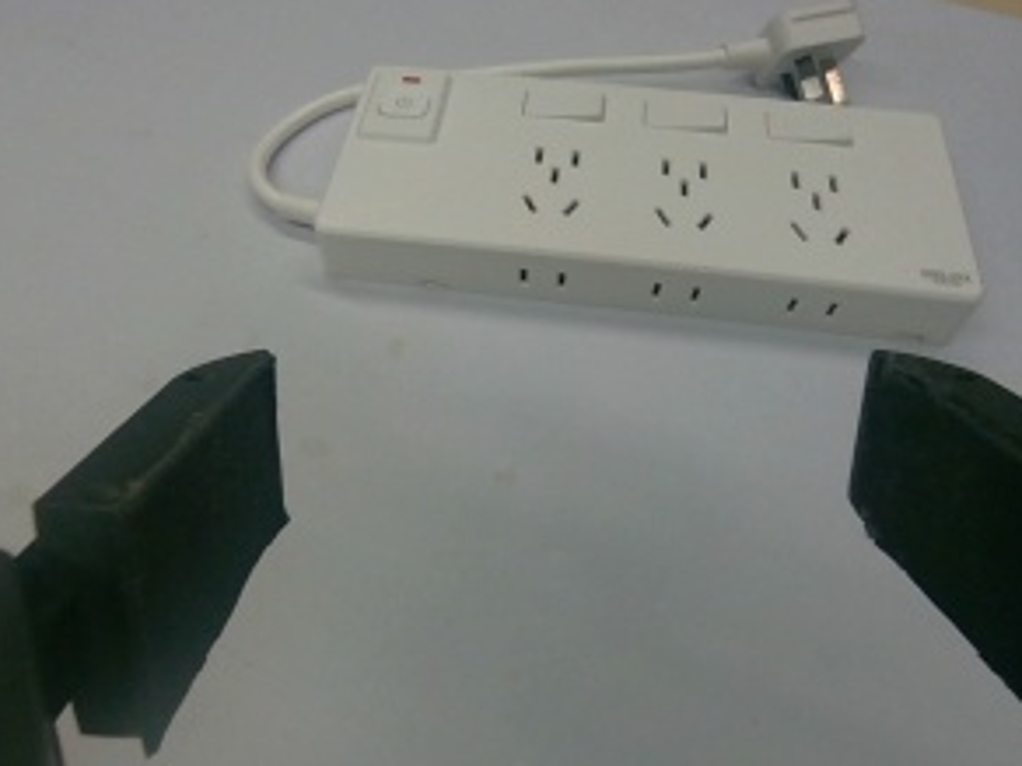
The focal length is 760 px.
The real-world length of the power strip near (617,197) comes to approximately 21 cm.
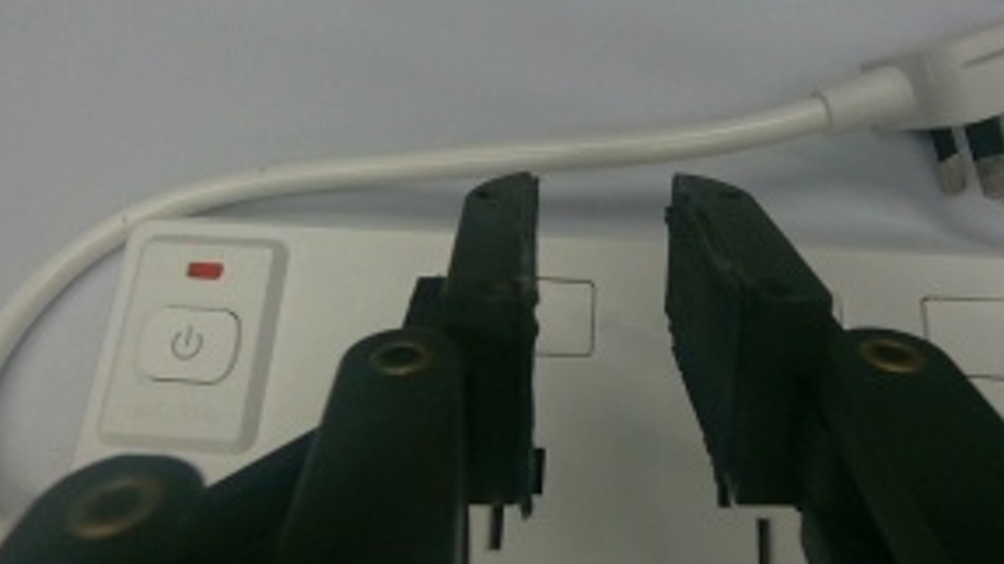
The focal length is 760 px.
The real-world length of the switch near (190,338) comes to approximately 2 cm.
